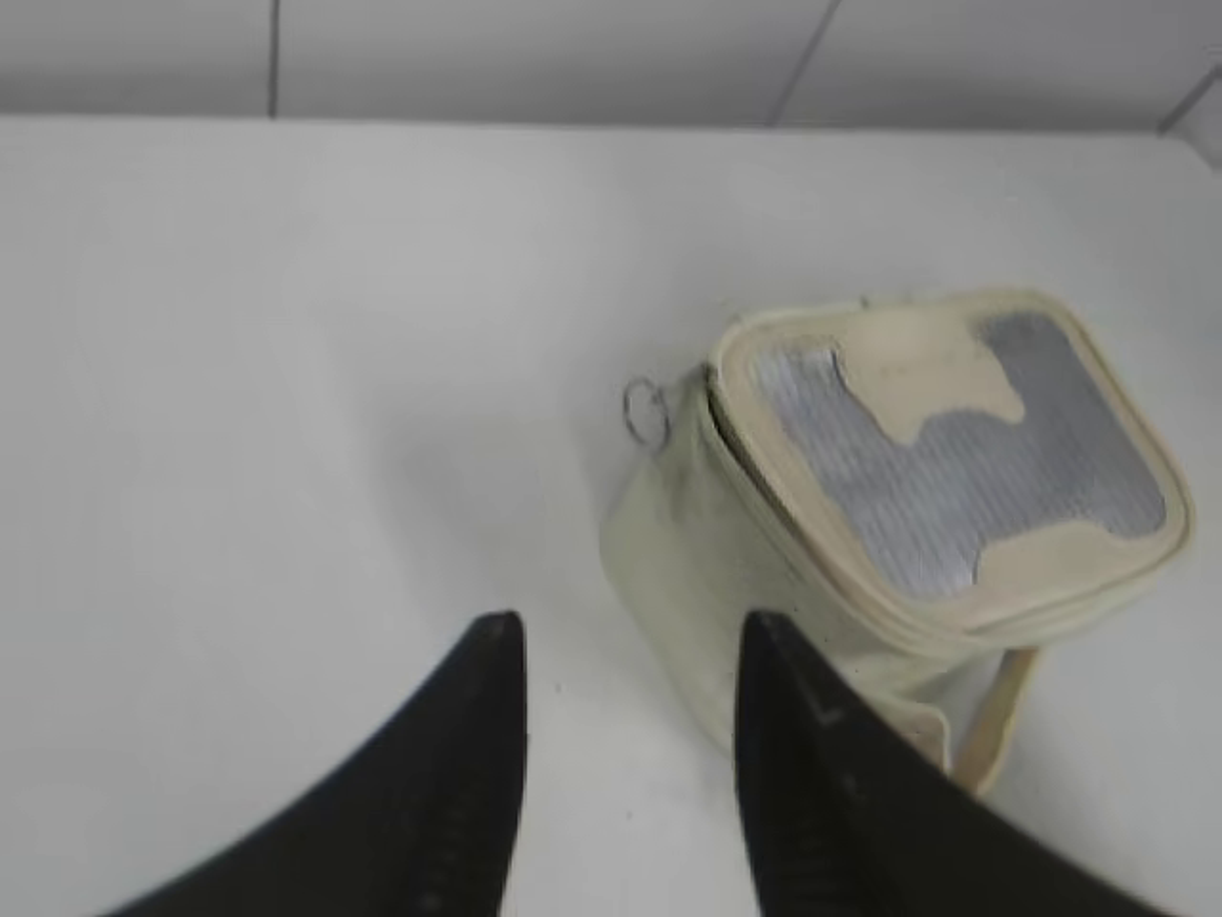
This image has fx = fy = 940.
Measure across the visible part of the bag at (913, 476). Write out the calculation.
Actual span ≈ 23.8 cm
Endpoints: (706, 730), (1055, 305)
Apparent span = √((1055 − 706)² + (730 − 305)²) = 550 px
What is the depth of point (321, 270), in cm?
51.0
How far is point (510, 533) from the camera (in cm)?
44.1
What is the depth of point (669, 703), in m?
0.41
